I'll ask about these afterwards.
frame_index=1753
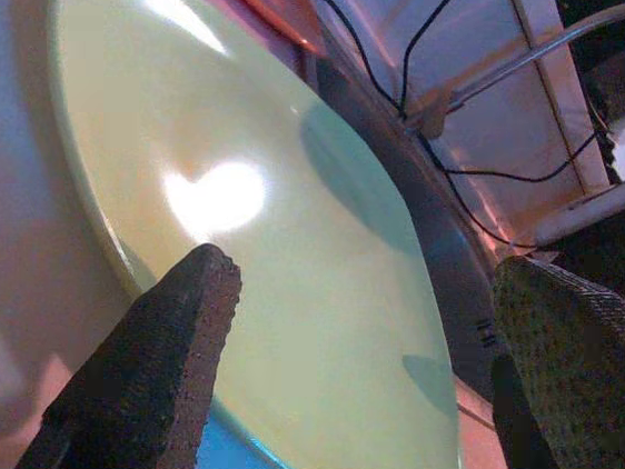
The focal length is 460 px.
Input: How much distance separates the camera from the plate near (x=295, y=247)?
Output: ~20 centimeters.
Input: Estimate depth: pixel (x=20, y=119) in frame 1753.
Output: ~12 centimeters.
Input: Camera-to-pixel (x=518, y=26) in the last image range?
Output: ~56 centimeters.
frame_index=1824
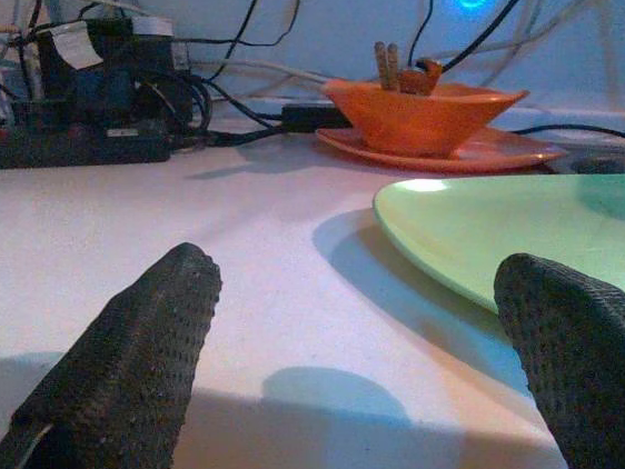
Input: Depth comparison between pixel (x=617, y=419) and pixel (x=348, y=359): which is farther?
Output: Pixel (x=348, y=359).
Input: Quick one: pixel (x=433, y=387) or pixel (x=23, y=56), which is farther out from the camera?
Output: Pixel (x=23, y=56).
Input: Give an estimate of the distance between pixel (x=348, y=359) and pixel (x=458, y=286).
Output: ~5 centimeters.
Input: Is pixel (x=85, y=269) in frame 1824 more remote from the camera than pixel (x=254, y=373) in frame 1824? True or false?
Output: True.
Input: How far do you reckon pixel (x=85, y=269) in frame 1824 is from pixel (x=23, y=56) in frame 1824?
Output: ~49 centimeters.
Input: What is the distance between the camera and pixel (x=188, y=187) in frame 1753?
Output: ~16 centimeters.
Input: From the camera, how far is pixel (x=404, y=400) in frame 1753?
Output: ~19 centimeters.
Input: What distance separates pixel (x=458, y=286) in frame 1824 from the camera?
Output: ~15 centimeters.
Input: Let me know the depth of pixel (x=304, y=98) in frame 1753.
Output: ~25 centimeters.
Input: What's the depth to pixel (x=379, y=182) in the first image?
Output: ~29 centimeters.
